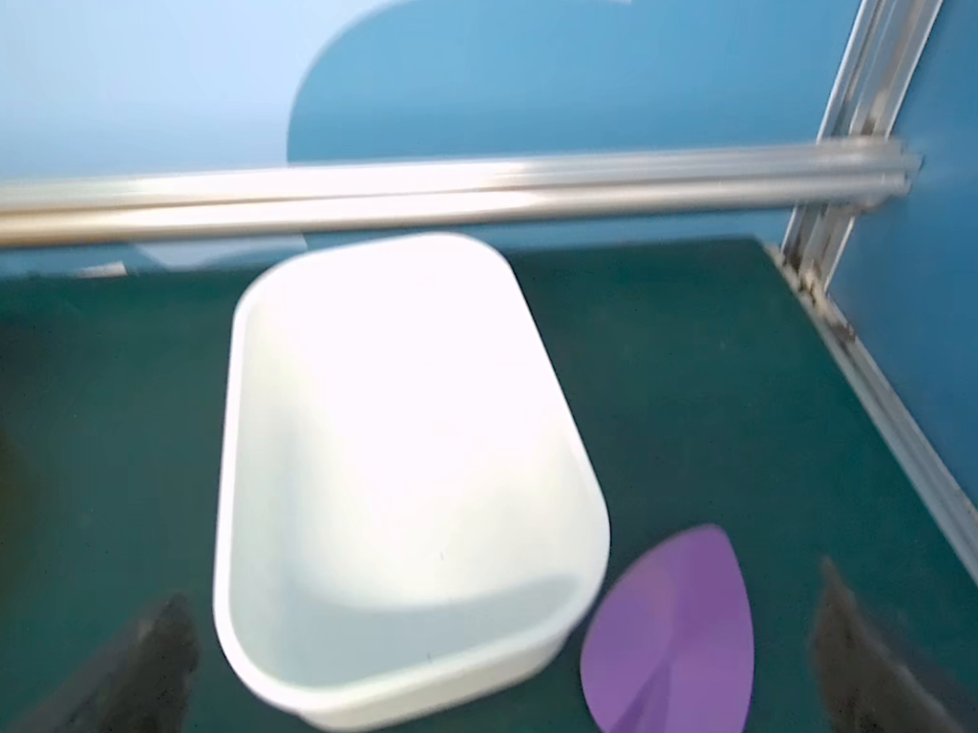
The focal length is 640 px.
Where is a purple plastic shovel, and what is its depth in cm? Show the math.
Position in the image: (669, 642)
Edge pixels: (585, 695), (745, 718)
Span in the image = sqrt((745 - 585)^2 + (718 - 695)^2) = 162 px
Real span: about 7.0 cm
Depth = focal length * real span / span in the image = 640 * 7.0 / 162 = 27.7 cm
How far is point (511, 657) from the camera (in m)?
0.256
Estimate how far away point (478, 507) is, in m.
0.358
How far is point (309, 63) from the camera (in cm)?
41.5
